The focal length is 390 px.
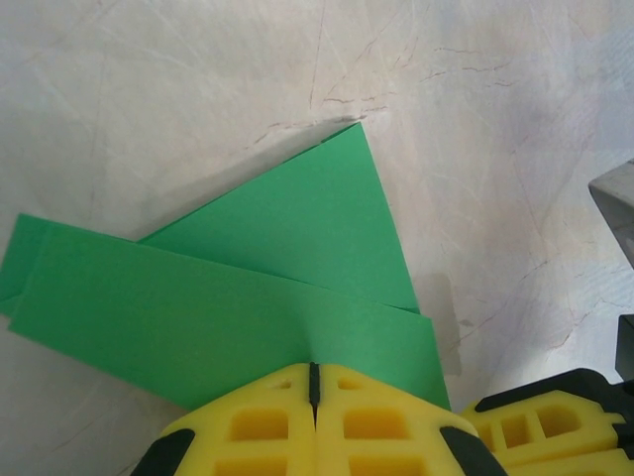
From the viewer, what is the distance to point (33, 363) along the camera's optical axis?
6.1cm

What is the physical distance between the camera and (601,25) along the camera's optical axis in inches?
7.02

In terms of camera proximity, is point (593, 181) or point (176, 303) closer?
point (176, 303)

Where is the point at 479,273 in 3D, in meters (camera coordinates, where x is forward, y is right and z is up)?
(0.139, 0.060, -0.012)

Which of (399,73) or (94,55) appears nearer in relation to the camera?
(94,55)

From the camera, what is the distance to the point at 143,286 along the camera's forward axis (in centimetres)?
6.8

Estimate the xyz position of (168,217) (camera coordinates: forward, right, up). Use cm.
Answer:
(7.1, -2.6, 0.4)

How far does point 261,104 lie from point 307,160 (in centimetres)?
1.6

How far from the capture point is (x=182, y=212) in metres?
0.07

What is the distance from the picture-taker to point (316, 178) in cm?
8.9

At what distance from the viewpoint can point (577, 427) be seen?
107 millimetres

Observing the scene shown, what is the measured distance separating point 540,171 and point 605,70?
0.08 meters

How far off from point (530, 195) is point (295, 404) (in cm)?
13.2

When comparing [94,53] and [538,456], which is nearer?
[94,53]

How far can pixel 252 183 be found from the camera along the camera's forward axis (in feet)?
0.26

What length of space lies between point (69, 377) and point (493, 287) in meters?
0.14

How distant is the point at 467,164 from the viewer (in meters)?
0.13
